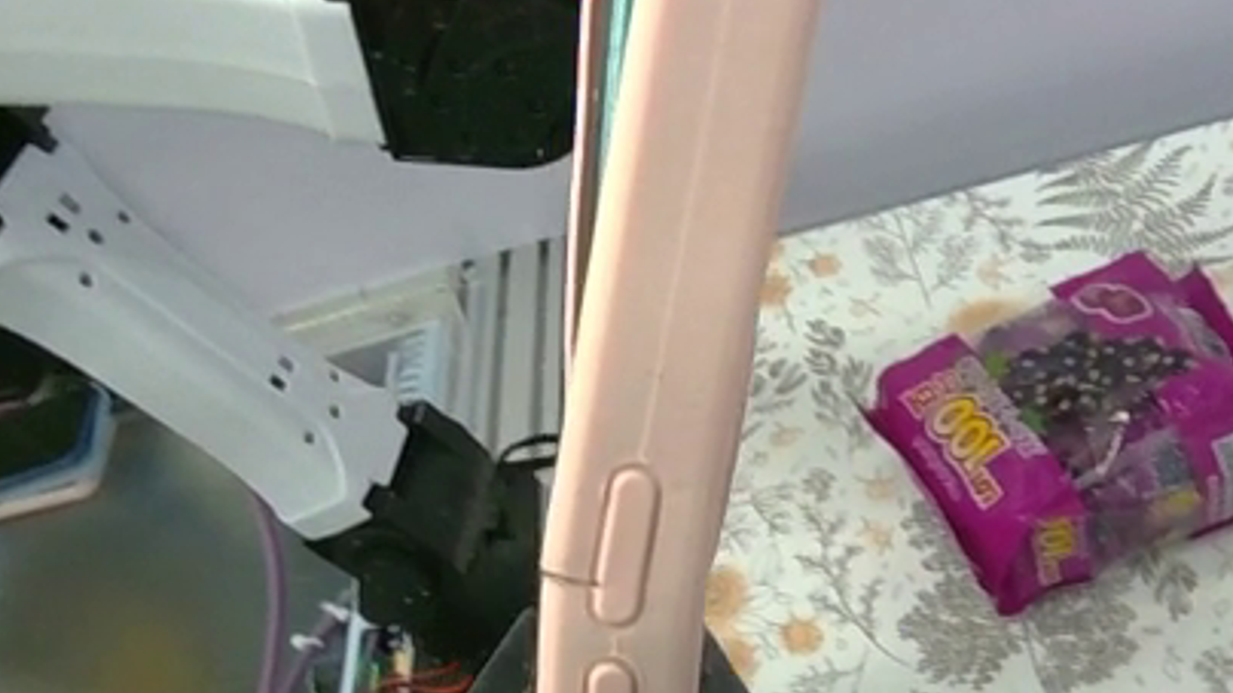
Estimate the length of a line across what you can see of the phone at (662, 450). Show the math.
Physical size ≈ 1.2 cm
Endpoints: (562, 437), (734, 461)
Apparent size = √((734 − 562)² + (461 − 437)²) = 174 px
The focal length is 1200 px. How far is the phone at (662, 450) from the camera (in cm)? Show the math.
Depth = focal length × physical size / apparent size = 1200 × 1.2 / 174 = 8.3 cm
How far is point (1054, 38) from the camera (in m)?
0.722
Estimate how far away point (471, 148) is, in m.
0.332
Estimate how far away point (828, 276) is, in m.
0.737
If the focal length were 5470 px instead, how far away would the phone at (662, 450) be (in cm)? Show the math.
Depth = focal length × physical size / apparent size = 5470 × 1.2 / 174 = 37.7 cm
